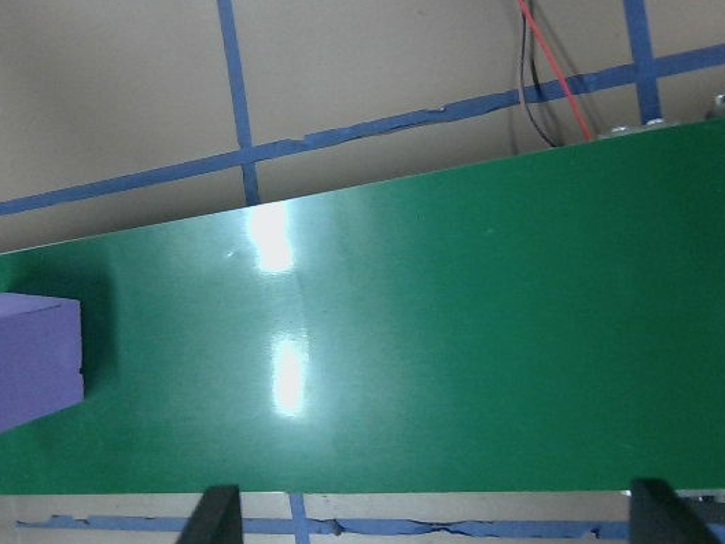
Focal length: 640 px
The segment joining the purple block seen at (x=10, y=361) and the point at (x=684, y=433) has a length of 32 centimetres.
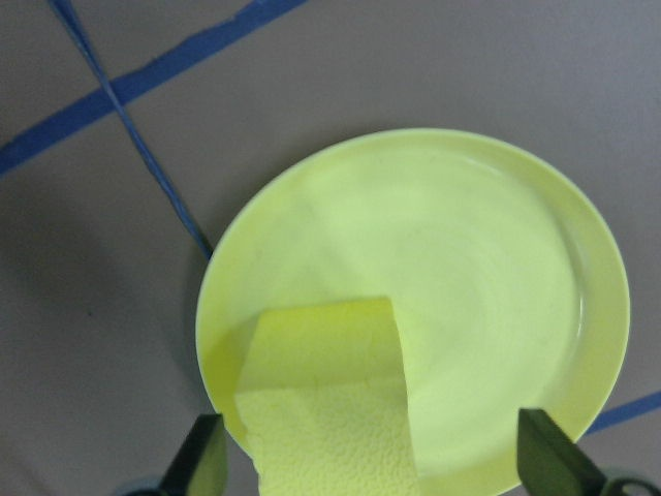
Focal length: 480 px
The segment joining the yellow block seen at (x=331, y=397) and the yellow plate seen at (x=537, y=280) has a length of 11 centimetres.
